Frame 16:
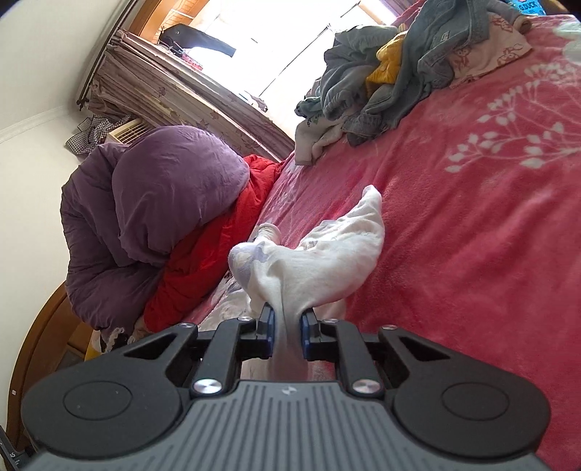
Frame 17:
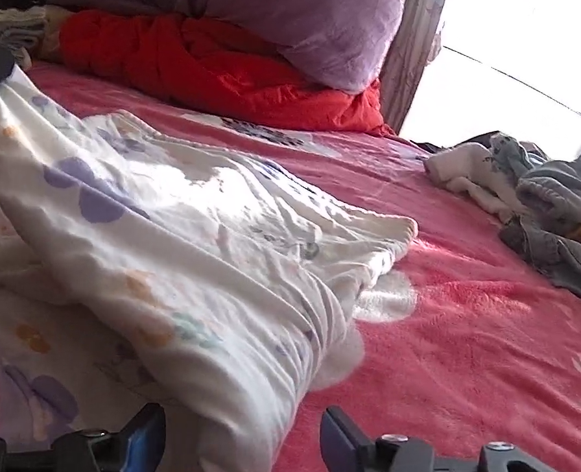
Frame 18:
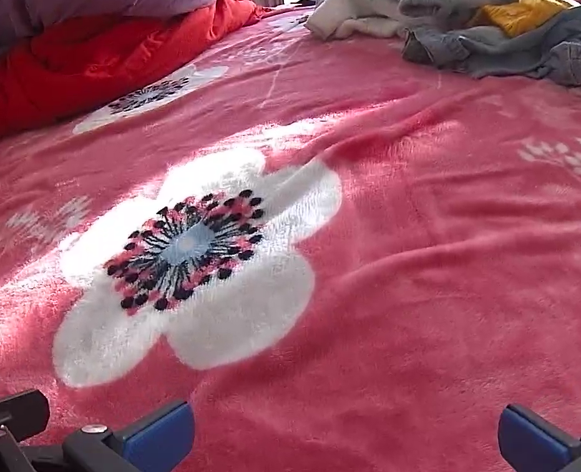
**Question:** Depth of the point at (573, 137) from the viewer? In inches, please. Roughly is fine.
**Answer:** around 15 in

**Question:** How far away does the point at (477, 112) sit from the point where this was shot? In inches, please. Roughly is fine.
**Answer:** around 17 in

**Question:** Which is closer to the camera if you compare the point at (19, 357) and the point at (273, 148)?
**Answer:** the point at (19, 357)

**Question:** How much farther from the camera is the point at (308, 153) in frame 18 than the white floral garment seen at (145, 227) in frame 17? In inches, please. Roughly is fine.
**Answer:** 9 in

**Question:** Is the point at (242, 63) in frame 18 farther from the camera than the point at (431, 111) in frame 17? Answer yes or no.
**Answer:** no

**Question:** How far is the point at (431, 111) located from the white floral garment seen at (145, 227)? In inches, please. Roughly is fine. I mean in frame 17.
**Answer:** around 138 in

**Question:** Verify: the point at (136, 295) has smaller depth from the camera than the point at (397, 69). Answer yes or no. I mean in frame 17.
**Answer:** yes

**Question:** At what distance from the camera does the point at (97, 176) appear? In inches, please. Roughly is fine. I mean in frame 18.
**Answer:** around 18 in

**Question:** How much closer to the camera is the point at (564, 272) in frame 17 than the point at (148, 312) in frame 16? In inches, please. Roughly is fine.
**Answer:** 8 in

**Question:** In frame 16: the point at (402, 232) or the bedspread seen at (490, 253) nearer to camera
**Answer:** the bedspread seen at (490, 253)

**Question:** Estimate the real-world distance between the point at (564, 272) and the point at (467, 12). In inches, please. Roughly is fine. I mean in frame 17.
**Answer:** around 127 in

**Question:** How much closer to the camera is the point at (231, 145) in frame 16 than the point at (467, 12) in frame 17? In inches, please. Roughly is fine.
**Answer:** 41 in

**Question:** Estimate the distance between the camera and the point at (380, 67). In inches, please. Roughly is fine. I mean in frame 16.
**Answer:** around 16 in

